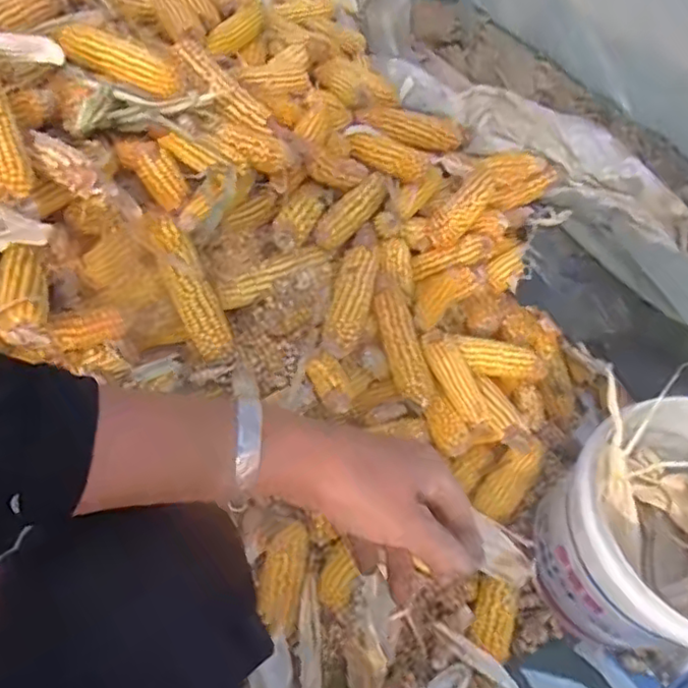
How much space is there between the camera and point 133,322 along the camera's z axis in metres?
0.772

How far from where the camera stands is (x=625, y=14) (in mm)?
1399

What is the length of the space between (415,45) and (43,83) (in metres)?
1.041

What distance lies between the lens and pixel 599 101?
1399mm

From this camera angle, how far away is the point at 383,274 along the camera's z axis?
0.869 m

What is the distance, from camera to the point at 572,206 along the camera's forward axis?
3.618 feet

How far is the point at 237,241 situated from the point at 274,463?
572 millimetres

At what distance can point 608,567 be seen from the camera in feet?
2.266

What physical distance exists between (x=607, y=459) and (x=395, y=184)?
19.01 inches

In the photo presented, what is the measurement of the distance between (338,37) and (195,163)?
2.421ft

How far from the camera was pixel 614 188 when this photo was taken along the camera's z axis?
1094mm

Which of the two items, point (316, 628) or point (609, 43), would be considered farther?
point (609, 43)

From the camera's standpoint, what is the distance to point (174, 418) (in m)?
0.324

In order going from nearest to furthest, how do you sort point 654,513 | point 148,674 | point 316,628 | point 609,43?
point 148,674 < point 316,628 < point 654,513 < point 609,43

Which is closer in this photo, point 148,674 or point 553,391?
point 148,674

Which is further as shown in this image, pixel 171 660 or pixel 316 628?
pixel 316 628

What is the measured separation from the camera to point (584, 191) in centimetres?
110.7

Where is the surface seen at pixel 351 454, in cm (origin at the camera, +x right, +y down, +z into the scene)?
(0.4, 5.7, 33.1)

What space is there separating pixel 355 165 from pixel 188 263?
29.9 cm

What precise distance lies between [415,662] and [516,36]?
4.560ft

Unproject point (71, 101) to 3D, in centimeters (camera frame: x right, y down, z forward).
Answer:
(-31.2, -27.9, 73.2)

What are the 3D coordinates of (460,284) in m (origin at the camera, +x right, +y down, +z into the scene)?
(0.165, -0.084, 0.906)

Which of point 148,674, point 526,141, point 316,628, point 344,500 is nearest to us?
point 344,500
